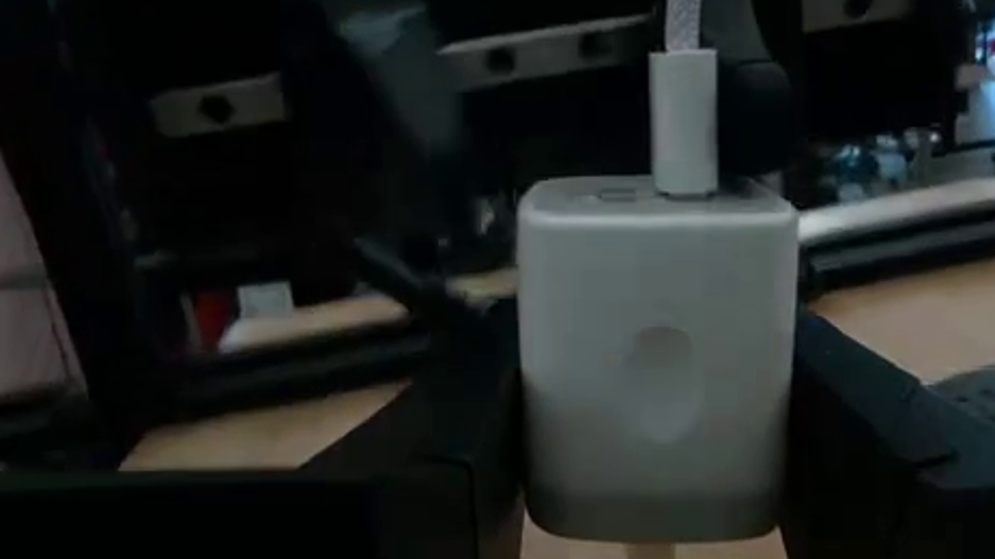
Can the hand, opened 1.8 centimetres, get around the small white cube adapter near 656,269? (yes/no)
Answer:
No
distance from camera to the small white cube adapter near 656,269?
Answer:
Around 7.9 centimetres.
